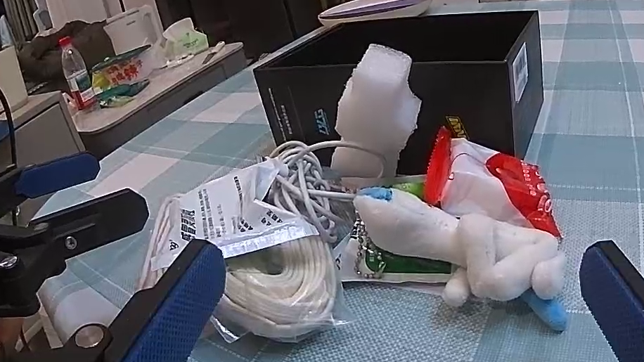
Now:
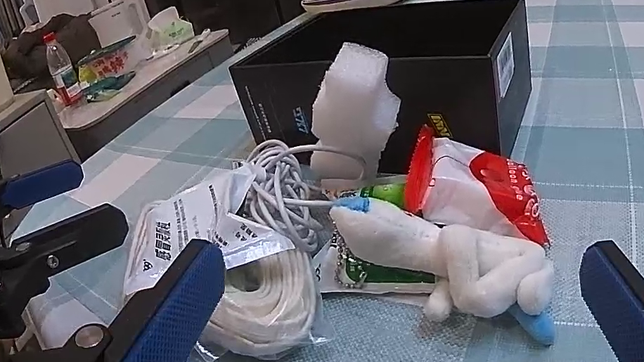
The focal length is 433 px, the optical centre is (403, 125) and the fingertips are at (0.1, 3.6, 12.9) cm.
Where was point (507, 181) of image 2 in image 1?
[522, 179]
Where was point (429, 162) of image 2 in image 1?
[448, 159]
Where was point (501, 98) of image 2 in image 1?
[516, 102]
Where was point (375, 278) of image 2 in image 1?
[393, 268]
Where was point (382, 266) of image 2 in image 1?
[401, 255]
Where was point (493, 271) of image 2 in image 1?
[510, 256]
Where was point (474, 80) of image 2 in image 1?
[491, 83]
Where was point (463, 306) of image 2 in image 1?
[480, 290]
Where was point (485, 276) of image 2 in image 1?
[502, 261]
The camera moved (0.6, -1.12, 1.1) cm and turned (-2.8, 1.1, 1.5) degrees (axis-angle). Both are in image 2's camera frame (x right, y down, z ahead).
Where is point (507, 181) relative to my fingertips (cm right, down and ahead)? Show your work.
Match in image 1: (522, 179)
Lens distortion: small
With the camera's turn undone = (522, 179) rotated by (2.8, -1.1, -1.5) degrees = (514, 154)
Shift in y = 154 − 181 = -27 px
Pixels from centre = 154 − 125 = 29 px
Depth = (focal length × move down − pixels from centre × move ahead) / shift = (433 × (-1.12) − 29 × 1.1) / (-27) = (-484.96 − 31.9) / (-27) = -516.86 / (-27) = 19.1 cm
Right of the camera ≈ 4.7 cm
Down from the camera ≈ 2.6 cm
From the fingertips = (right, down, depth) − fingertips = (4.7, 2.6, 19.1) − (0.1, 3.6, 12.9) = (4.6, -1.0, 6.2) cm
If I closed now, would that point be between the fingertips? no
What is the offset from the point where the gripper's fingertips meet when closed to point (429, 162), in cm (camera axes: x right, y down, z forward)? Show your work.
Match in image 1: (448, 159)
Lens distortion: small
With the camera's turn undone = (448, 159) rotated by (2.8, -1.1, -1.5) degrees = (440, 137)
Shift in y = 137 − 162 = -25 px
Pixels from centre = 137 − 125 = 12 px
Depth = (focal length × move down − pixels from centre × move ahead) / shift = (433 × (-1.12) − 12 × 1.1) / (-25) = (-484.96 − 13.2) / (-25) = -498.16 / (-25) = 19.9 cm
Right of the camera = (x − centre x) × depth / focal length = (429 − 403) × 19.9 / 433 = 1.2 cm
Down from the camera = (y − centre y) × depth / focal length = (162 − 125) × 19.9 / 433 = 1.7 cm
From the fingertips = (right, down, depth) − fingertips = (1.2, 1.7, 19.9) − (0.1, 3.6, 12.9) = (1.1, -1.9, 7.0) cm
If I closed now, would that point be between the fingertips? no
